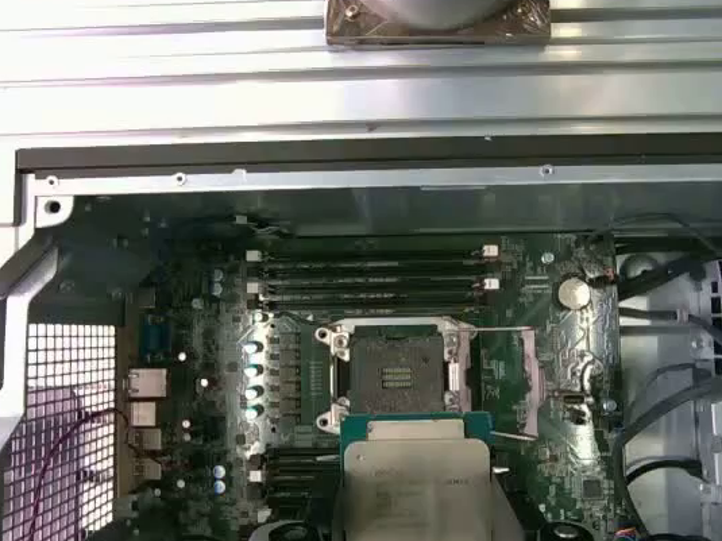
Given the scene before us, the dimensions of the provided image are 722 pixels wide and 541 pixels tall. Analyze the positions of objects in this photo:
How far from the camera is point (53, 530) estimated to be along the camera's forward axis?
25.2cm

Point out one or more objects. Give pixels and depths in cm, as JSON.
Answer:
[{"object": "cpu", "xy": [414, 506], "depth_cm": 15.3}, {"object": "green motherboard", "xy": [549, 362], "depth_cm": 33.4}]

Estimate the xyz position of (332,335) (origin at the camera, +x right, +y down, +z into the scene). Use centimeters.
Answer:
(-1.8, 4.1, 34.2)

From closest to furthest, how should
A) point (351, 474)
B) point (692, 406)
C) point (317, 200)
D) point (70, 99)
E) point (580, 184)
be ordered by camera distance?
point (351, 474)
point (580, 184)
point (317, 200)
point (692, 406)
point (70, 99)

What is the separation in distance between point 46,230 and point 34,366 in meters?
0.072

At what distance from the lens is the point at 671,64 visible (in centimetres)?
36.8

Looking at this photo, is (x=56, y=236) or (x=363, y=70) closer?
(x=56, y=236)

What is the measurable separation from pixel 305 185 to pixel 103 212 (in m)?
0.109

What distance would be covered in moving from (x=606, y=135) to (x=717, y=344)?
0.213 metres

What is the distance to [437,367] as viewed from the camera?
33.4 centimetres

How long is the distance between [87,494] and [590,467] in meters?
0.291

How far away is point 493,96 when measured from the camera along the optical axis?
0.376 m

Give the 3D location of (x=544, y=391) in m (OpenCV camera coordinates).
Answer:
(0.116, 0.077, 0.332)

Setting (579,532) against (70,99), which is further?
(70,99)

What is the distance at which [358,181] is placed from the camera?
7.93 inches

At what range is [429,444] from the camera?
6.18 inches

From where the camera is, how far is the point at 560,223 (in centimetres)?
32.0

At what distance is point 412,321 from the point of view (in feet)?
1.118
